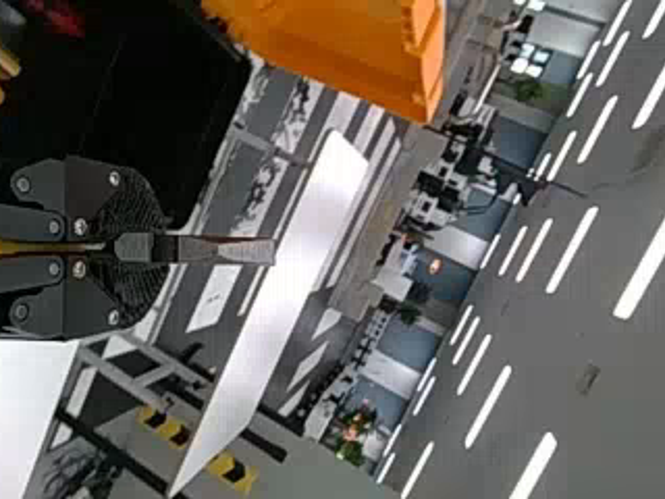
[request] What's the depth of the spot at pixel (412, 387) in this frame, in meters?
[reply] approx. 12.915 m
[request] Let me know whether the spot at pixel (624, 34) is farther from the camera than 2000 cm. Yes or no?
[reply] no
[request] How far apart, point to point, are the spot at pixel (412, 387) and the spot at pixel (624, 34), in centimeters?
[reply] approx. 987.3 cm
